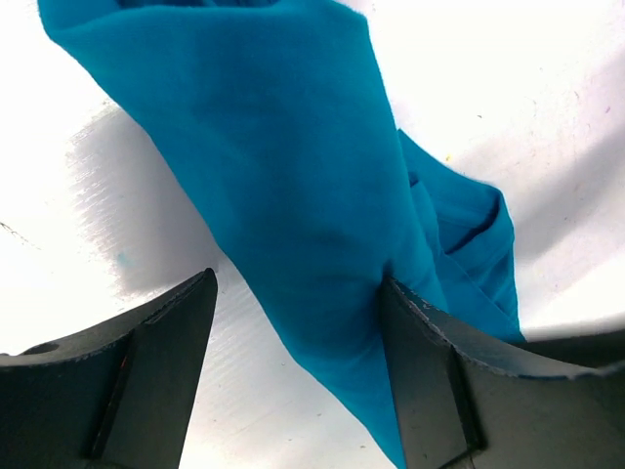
Are my finger tips less than 3.2 centimeters off from the teal fabric at (259, 100)? (yes/no) no
